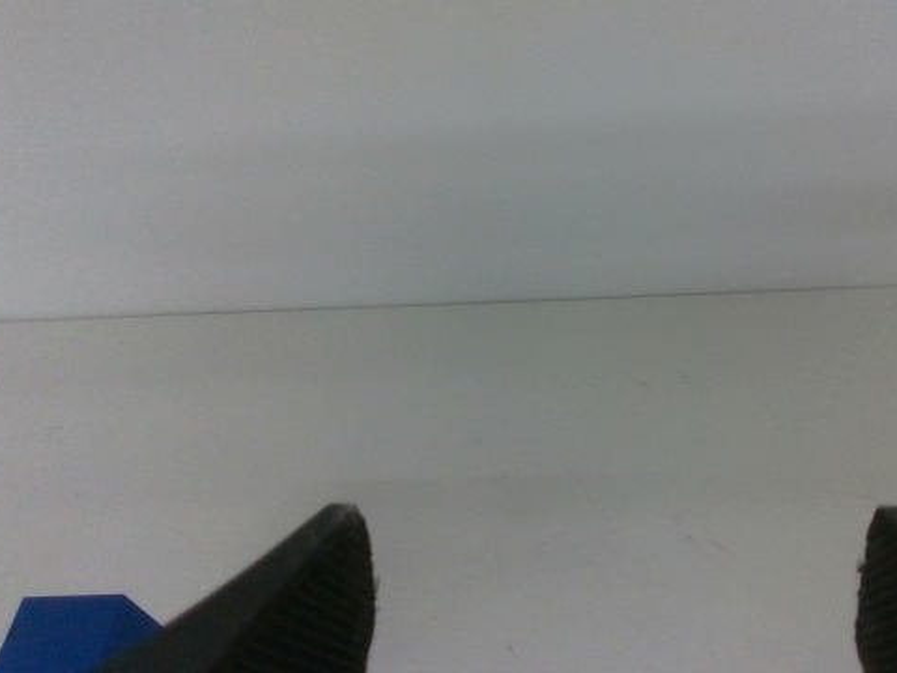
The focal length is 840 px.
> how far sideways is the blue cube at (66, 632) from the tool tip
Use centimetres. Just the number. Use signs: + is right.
-24
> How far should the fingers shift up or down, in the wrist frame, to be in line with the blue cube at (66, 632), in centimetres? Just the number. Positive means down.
+19
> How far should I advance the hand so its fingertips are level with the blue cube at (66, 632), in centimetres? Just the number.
22
